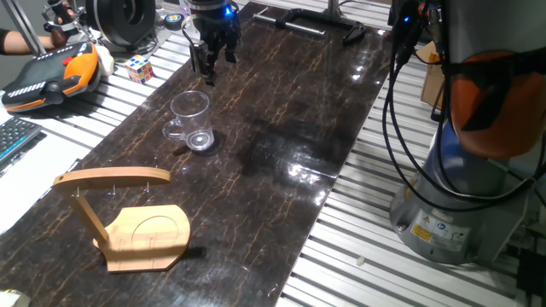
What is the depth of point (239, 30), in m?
0.821
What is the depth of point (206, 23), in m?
0.710
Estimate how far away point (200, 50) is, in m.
0.719
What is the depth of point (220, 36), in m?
0.765
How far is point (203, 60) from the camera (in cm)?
73.6
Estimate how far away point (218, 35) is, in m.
0.759
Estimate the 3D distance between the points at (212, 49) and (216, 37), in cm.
2.4
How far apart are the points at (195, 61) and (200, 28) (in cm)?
6.1
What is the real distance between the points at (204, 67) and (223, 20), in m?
0.095
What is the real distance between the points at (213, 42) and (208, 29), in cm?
3.5
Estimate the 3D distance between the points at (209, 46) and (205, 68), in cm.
4.2
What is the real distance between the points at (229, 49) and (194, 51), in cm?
12.7
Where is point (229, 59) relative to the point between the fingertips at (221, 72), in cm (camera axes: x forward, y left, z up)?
2.3, -1.6, 3.3
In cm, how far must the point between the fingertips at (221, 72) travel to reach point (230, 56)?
4.4
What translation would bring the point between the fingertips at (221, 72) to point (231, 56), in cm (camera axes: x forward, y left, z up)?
1.6, -2.0, 3.6
